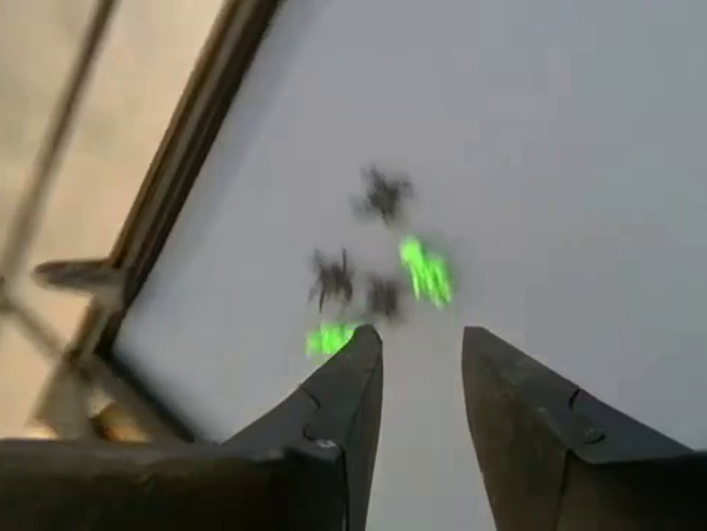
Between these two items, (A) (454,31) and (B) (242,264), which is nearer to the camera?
(A) (454,31)

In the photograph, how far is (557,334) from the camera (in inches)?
8.71

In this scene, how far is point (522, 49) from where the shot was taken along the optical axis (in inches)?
8.82

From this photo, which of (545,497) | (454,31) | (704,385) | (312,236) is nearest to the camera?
(545,497)

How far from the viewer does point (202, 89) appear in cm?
28.0

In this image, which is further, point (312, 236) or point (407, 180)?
point (312, 236)

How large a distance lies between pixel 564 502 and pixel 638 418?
187 mm

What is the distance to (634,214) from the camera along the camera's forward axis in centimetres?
20.8

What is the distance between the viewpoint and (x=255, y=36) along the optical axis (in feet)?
0.900

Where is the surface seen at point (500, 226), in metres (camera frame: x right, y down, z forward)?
(0.071, -0.019, 0.230)

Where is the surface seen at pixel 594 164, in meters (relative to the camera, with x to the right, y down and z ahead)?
(0.109, -0.046, 0.213)

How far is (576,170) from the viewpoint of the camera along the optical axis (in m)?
0.216

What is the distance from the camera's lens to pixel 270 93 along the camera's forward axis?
278mm

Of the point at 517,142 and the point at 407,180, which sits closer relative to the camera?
the point at 517,142

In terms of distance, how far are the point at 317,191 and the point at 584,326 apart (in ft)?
0.501

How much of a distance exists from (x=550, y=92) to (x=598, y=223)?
0.065m

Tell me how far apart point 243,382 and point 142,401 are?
7.8 centimetres

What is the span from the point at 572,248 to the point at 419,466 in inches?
5.32

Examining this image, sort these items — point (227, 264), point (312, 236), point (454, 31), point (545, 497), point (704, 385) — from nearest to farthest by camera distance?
point (545, 497) → point (704, 385) → point (454, 31) → point (312, 236) → point (227, 264)

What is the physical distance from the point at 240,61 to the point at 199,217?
9.6 cm

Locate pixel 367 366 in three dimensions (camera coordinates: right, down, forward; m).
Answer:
(0.002, 0.018, 0.083)

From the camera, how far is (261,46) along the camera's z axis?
0.915ft

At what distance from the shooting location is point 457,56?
0.775 ft
